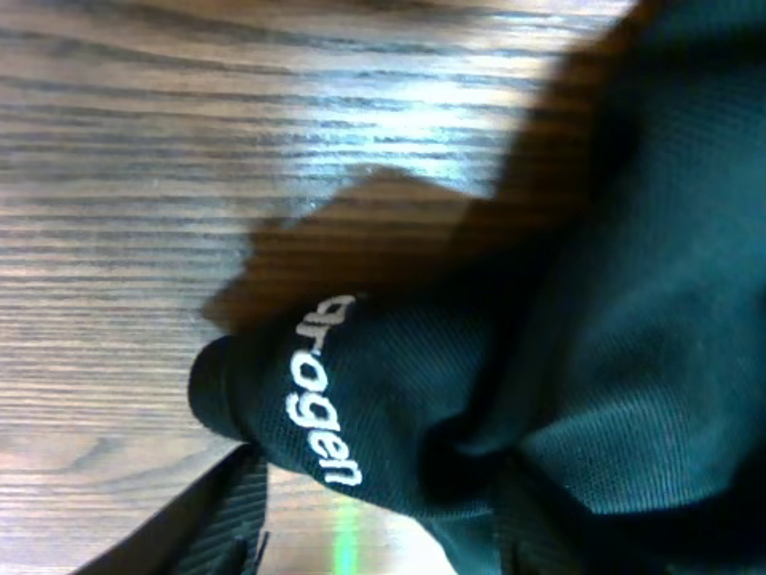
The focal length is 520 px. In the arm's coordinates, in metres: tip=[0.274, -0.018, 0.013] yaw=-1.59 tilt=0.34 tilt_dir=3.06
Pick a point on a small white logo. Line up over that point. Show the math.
Small white logo: pixel (310, 408)
Where the gripper would land: (380, 472)
Error right in the image ≈ -0.011 m
Error up in the image ≈ 0.015 m
Image right, in the arm's axes = (cos(yaw), sin(yaw)) = (cos(-1.59), sin(-1.59)) = (-0.019, -1.000)
Image up, in the arm's axes = (-sin(yaw), cos(yaw)) = (1.000, -0.019)
Move = error right * image right + error up * image up = -0.011 * (-0.019, -1.000) + 0.015 * (1.000, -0.019) = (0.015, 0.011) m
New position = tip + move = (0.274, -0.018) + (0.015, 0.011) = (0.289, -0.007) m
Length of the move = sqrt(0.015^2 + 0.011^2) = 0.019 m
Already lined up (within 0.02 m)? 0.019 < 0.02, so yes
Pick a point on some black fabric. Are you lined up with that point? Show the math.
Black fabric: pixel (650, 356)
Where the gripper would land: (380, 472)
Error right in the image ≈ 0.041 m
Error up in the image ≈ 0.028 m
Image right, in the arm's axes = (cos(yaw), sin(yaw)) = (cos(-1.59), sin(-1.59)) = (-0.019, -1.000)
Image up, in the arm's axes = (-sin(yaw), cos(yaw)) = (1.000, -0.019)
Move = error right * image right + error up * image up = 0.041 * (-0.019, -1.000) + 0.028 * (1.000, -0.019) = (0.027, -0.042) m
New position = tip + move = (0.274, -0.018) + (0.027, -0.042) = (0.301, -0.060) m
Length of the move = sqrt(0.027^2 + (-0.042)^2) = 0.050 m
Lined up (within 0.02 m)? 0.050 >= 0.02, so no
